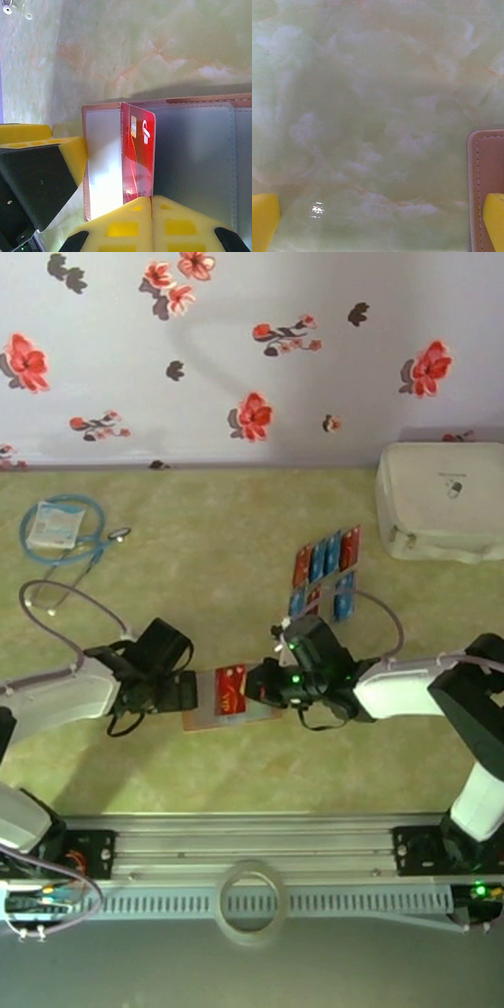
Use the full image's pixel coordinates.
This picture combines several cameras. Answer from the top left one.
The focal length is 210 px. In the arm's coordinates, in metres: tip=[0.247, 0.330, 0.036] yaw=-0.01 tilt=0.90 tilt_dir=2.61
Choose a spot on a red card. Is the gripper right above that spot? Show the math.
Red card: at (138, 153)
Going straight down, the gripper lands at: (179, 194)
Gap right in the image ≈ -0.016 m
Gap up in the image ≈ 0.022 m
Image right, in the arm's axes = (cos(yaw), sin(yaw)) = (cos(-0.01), sin(-0.01)) = (1.000, -0.010)
Image up, in the arm's axes = (-sin(yaw), cos(yaw)) = (0.010, 1.000)
Move = gap right × image right + gap up × image up = -0.016 × (1.000, -0.010) + 0.022 × (0.010, 1.000) = (-0.016, 0.022) m
Target = tip + move = (0.247, 0.330) + (-0.016, 0.022) = (0.231, 0.352) m
Distance to move = √((-0.016)² + 0.022²) = 0.027 m
Lined up (within 0.02 m)? 0.027 ≥ 0.02, so no
